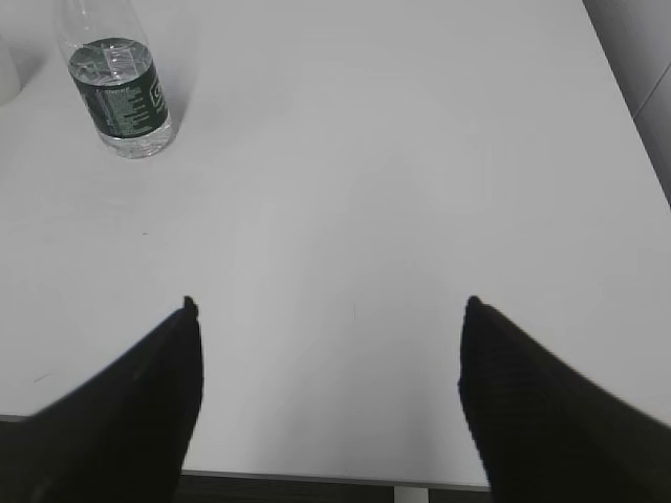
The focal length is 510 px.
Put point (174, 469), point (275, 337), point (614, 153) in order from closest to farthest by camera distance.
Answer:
point (174, 469) < point (275, 337) < point (614, 153)

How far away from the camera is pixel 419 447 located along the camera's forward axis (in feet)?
1.07

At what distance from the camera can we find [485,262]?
405 millimetres

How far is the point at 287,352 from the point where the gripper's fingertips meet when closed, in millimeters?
245

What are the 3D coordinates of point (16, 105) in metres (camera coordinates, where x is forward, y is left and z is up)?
(0.473, 0.293, 0.116)

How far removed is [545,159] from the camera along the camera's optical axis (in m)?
0.47

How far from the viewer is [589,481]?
0.220 ft

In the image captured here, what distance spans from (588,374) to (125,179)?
0.39m

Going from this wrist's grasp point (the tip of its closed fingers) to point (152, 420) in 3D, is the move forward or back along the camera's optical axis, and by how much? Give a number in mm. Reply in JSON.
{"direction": "back", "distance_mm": 30}

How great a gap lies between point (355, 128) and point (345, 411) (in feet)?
0.85

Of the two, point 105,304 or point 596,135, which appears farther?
point 596,135

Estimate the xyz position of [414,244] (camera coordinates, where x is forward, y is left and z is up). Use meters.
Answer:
(0.411, -0.061, -0.010)

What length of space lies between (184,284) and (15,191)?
0.17 meters

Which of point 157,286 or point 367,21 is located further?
point 367,21

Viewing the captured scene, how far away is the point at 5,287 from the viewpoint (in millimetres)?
373

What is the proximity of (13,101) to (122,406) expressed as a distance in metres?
0.50

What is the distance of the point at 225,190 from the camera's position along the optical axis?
432 mm

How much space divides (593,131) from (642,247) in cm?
13.0

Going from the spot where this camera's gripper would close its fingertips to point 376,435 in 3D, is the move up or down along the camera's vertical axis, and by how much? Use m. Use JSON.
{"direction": "down", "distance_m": 0.104}

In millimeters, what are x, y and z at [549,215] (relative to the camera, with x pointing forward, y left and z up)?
(435, -178, 14)

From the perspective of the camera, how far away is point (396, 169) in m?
0.46

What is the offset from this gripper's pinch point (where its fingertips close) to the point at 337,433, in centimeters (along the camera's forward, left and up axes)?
(20.8, -0.1, -10.2)

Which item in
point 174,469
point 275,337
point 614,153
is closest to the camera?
point 174,469

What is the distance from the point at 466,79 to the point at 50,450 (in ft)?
1.71

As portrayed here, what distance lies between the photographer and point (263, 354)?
0.35 metres

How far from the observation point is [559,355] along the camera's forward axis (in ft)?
1.20

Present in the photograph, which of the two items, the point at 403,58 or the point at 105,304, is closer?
the point at 105,304
